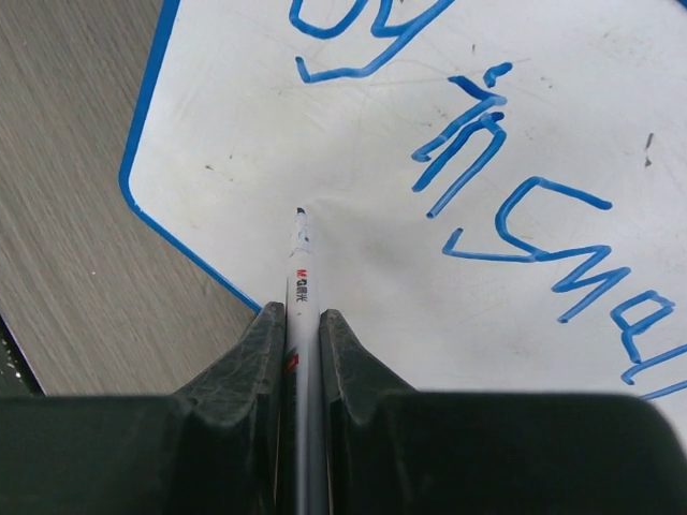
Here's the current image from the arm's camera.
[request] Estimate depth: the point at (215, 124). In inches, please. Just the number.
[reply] 7.3
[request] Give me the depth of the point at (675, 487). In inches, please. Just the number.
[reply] 1.3
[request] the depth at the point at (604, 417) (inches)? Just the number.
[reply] 1.4
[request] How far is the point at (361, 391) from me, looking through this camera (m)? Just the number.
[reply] 0.082
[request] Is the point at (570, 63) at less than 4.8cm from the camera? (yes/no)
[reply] no
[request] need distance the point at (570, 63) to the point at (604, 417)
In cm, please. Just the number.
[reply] 10.9
